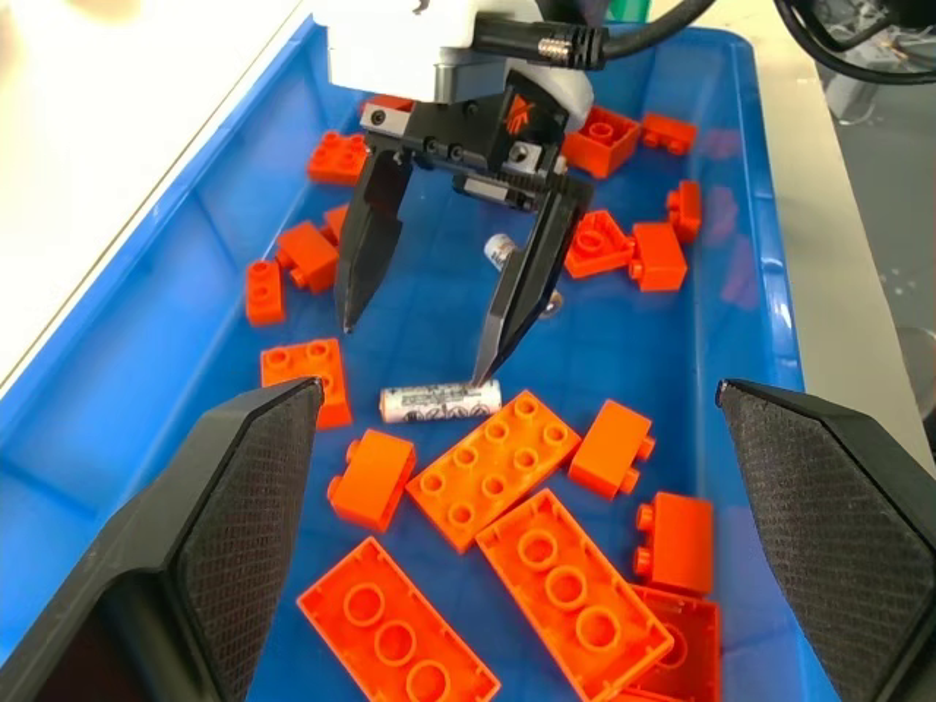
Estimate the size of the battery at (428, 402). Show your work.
Real size ≈ 4.5 cm
Endpoints: (379, 406), (500, 397)
Apparent size = sqrt((500 - 379)^2 + (406 - 397)^2) = 121 px
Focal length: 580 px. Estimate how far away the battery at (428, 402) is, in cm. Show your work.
Depth = focal length * real size / apparent size = 580 * 4.5 / 121 = 21.6 cm
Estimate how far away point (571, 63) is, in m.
0.135
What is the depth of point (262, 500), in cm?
7.3
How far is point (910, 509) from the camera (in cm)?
6.0
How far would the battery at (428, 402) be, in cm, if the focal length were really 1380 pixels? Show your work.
Depth = focal length * real size / apparent size = 1380 * 4.5 / 121 = 51.3 cm
